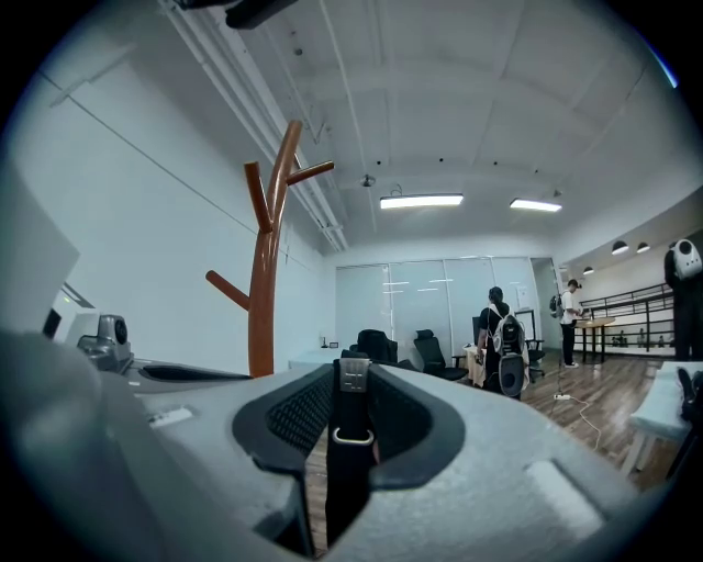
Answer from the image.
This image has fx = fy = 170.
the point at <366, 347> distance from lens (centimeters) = 178
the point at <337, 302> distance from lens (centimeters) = 324
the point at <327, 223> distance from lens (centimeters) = 245
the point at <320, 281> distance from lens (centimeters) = 319
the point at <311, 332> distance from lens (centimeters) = 265
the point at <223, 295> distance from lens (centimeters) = 110
